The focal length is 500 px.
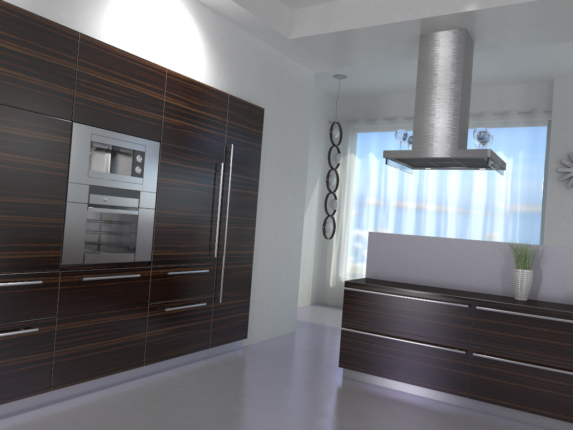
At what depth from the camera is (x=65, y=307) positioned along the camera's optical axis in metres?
3.34

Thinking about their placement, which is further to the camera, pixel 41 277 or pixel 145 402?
pixel 145 402

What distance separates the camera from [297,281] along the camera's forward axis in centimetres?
608

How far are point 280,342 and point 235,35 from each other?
325 cm

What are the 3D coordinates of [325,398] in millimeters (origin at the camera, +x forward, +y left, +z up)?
(3818, -299, -1414)

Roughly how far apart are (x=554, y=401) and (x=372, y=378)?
54.8 inches

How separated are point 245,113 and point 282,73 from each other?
93 centimetres

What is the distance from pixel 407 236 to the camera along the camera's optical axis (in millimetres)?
4599

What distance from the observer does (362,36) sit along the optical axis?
15.9ft

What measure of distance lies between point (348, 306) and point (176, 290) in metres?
1.50

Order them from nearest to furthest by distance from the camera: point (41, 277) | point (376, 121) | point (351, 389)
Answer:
point (41, 277) → point (351, 389) → point (376, 121)

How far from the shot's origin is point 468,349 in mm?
3821

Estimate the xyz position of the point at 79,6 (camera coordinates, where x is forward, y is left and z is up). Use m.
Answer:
(3.38, 1.41, 1.42)

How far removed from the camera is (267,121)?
17.6 feet

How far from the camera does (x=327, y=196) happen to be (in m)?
7.08

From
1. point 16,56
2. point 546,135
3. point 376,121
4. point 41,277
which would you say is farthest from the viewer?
point 376,121

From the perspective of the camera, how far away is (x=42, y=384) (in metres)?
3.23

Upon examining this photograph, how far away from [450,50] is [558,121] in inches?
114

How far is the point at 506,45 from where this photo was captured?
15.8ft

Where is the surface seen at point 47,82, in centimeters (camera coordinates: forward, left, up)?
(315, 152, 84)

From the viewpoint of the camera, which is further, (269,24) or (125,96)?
(269,24)

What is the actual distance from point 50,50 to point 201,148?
1527mm

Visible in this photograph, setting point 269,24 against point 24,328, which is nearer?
point 24,328
